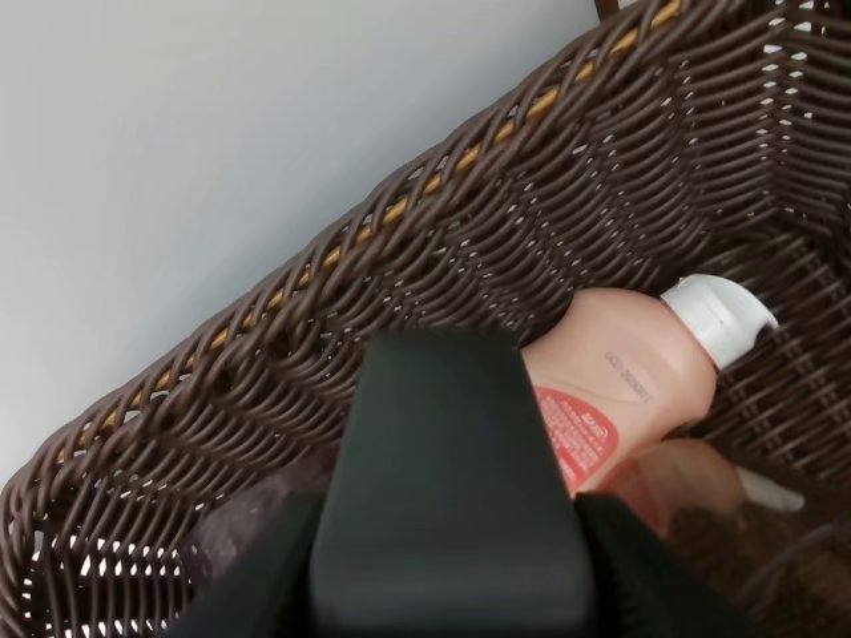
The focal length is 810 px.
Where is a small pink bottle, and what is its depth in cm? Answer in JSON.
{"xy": [625, 371], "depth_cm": 23.5}
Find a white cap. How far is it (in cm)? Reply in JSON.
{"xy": [720, 311], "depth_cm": 23.3}
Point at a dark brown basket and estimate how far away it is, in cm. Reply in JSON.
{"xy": [678, 145], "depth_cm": 22.6}
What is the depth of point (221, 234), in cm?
29.6
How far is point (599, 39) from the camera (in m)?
0.201
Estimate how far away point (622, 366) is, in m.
0.235
